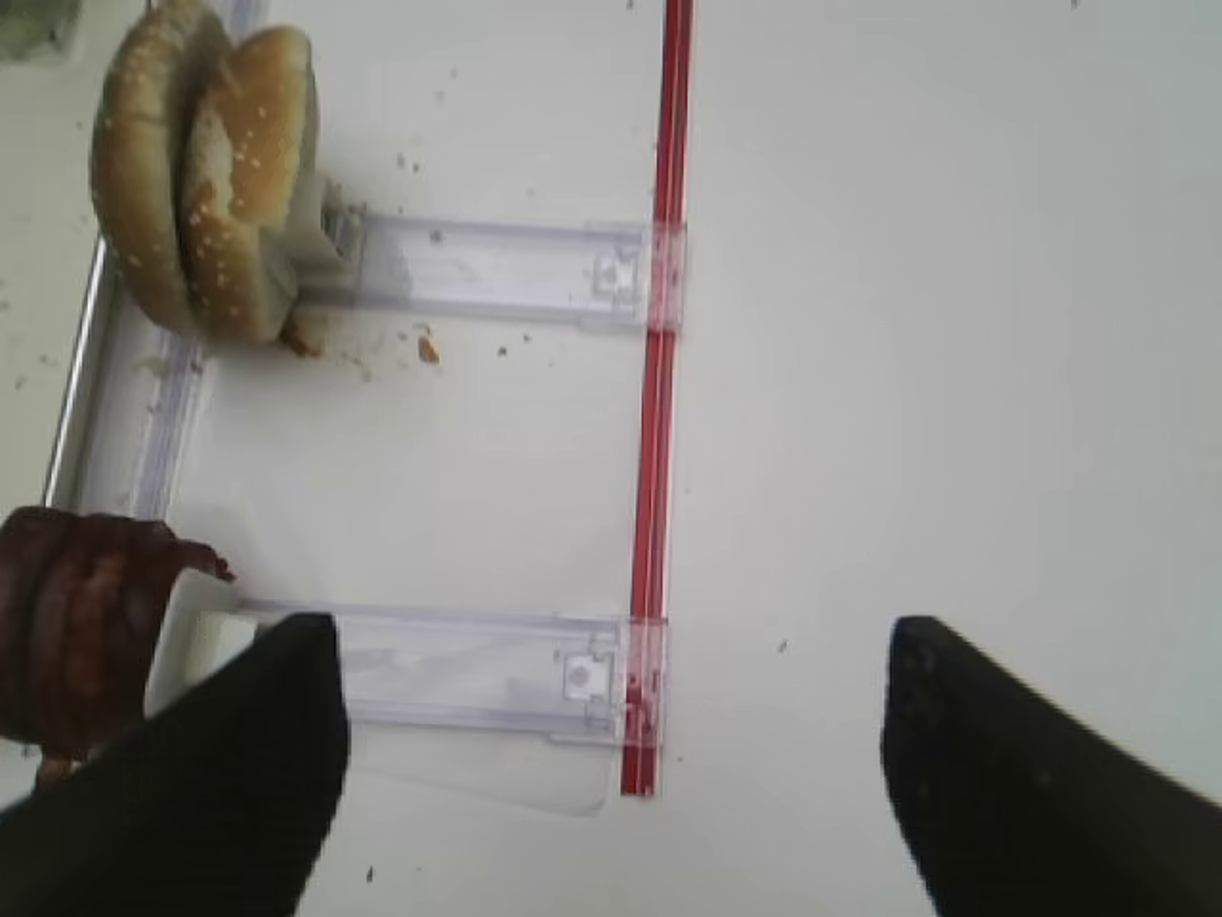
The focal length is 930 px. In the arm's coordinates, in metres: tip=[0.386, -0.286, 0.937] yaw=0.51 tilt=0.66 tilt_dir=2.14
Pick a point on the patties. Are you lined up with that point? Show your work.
Patties: pixel (79, 633)
Going straight down, the gripper lands at: (634, 694)
Error right in the picture: about -0.138 m
Error up in the picture: about 0.014 m
Picture right, in the arm's axes = (cos(yaw), sin(yaw)) = (cos(0.51), sin(0.51)) = (0.873, 0.488)
Picture up, in the arm's axes = (-sin(yaw), cos(yaw)) = (-0.488, 0.873)
Move = error right * picture right + error up * picture up = -0.138 * (0.873, 0.488) + 0.014 * (-0.488, 0.873) = (-0.127, -0.055) m
New position = tip + move = (0.386, -0.286) + (-0.127, -0.055) = (0.259, -0.341) m
Distance to move = sqrt((-0.127)^2 + (-0.055)^2) = 0.138 m
Lined up (within 0.02 m)? 0.138 >= 0.02, so no
